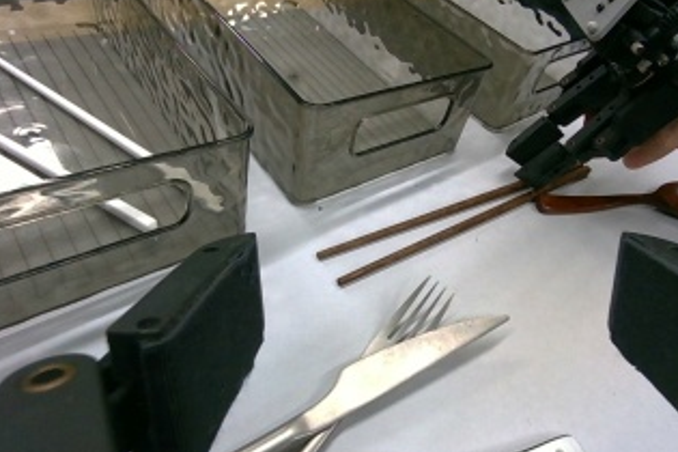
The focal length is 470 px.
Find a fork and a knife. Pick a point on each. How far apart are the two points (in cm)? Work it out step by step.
Fork: pixel (412, 321), depth ≈ 25.7 cm
Knife: pixel (379, 371), depth ≈ 22.4 cm
Difference across the image ≈ 2.4 cm
Depth difference = 25.7 - 22.4 = 3.3 cm
Straight-line distance = √(difference across the image² + depth difference²) = √(2.4² + 3.3²) = 4.1 cm
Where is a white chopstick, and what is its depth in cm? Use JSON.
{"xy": [136, 220], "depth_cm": 24.8}
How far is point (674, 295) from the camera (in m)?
0.08
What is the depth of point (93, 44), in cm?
35.2
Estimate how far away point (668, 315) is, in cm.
8.2
